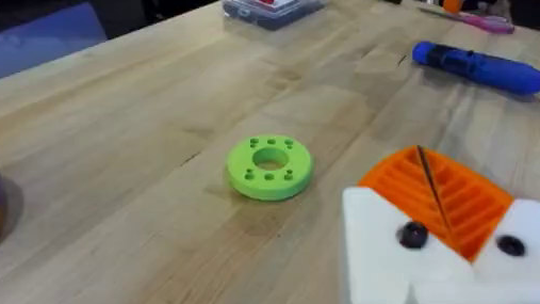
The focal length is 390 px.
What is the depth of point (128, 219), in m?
0.36
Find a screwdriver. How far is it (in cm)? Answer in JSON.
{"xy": [476, 64], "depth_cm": 60.2}
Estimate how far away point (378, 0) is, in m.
0.93
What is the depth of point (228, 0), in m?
0.74
